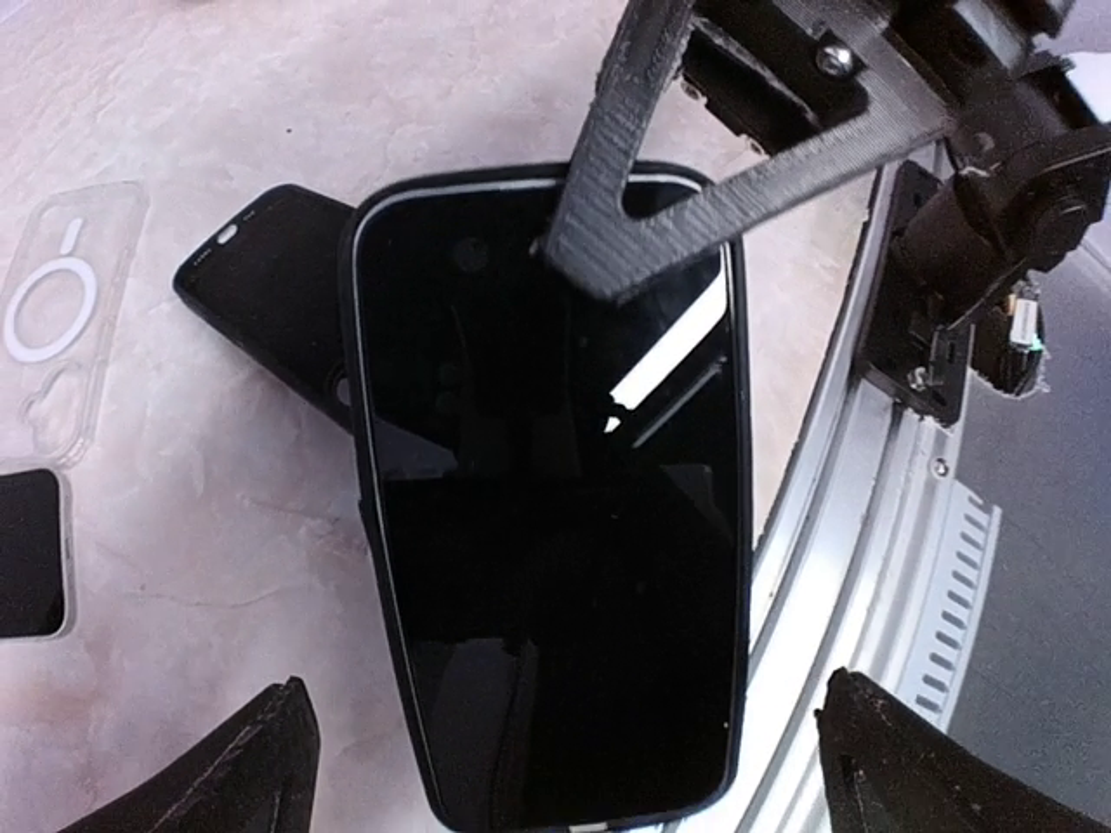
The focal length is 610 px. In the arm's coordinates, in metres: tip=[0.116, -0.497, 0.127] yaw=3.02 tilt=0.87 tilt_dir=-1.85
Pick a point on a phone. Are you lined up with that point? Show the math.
Phone: pixel (556, 521)
Where the gripper would land if lowered straight down: (540, 709)
Gap right in the image ≈ 0.000 m
Gap up in the image ≈ 0.037 m
Image right, in the arm's axes = (cos(yaw), sin(yaw)) = (cos(3.02), sin(3.02)) = (-0.993, 0.121)
Image up, in the arm's axes = (-sin(yaw), cos(yaw)) = (-0.121, -0.993)
Move = gap right × image right + gap up × image up = 0.000 × (-0.993, 0.121) + 0.037 × (-0.121, -0.993) = (-0.004, -0.037) m
New position = tip + move = (0.116, -0.497) + (-0.004, -0.037) = (0.112, -0.534) m
Distance to move = √((-0.004)² + (-0.037)²) = 0.037 m
Lined up (within 0.02 m)? 0.037 ≥ 0.02, so no
